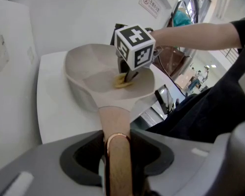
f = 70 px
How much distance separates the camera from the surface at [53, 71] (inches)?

Somewhere near 7.1 in.

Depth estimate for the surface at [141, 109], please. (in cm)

Somewhere near 23.2 cm.

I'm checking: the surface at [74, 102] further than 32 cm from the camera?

no

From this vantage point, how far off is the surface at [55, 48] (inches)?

Its depth is about 9.1 in.

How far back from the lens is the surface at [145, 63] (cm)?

18.6 cm.

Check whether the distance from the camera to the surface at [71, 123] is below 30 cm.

yes

